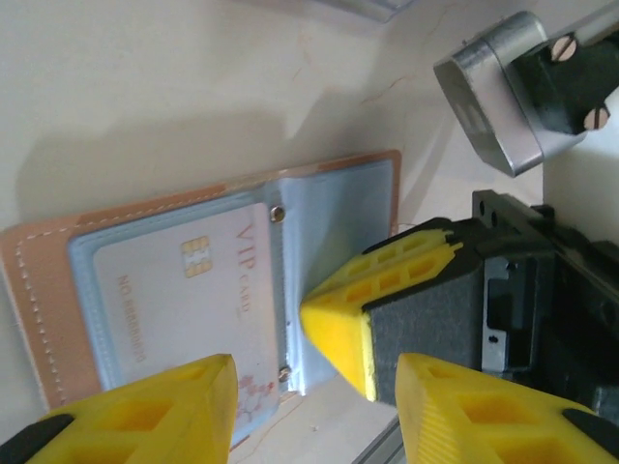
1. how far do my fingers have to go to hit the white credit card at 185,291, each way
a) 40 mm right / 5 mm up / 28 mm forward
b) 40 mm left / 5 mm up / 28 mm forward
b)
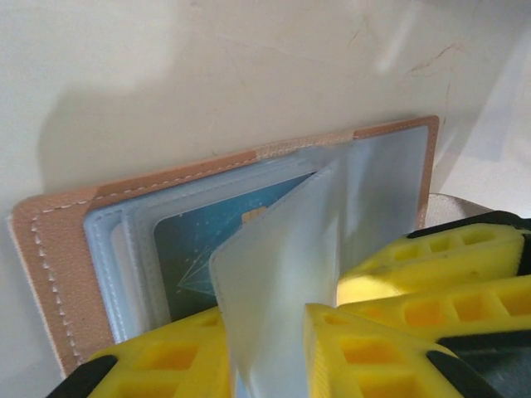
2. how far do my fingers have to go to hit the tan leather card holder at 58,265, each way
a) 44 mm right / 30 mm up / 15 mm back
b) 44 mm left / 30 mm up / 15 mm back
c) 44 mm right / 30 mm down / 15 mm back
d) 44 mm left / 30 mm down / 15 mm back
b)
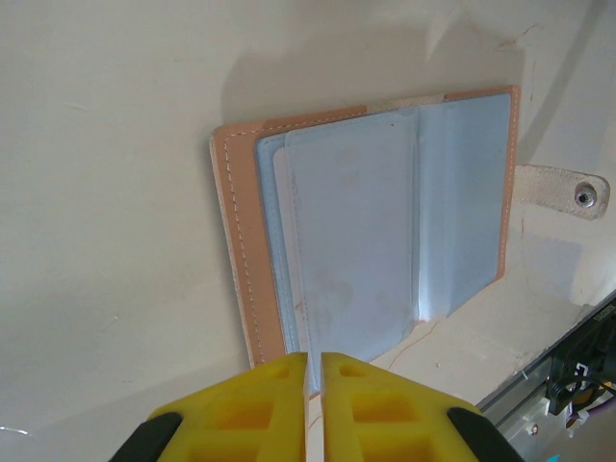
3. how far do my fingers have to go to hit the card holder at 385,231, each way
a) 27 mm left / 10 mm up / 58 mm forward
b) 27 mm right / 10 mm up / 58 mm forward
b)
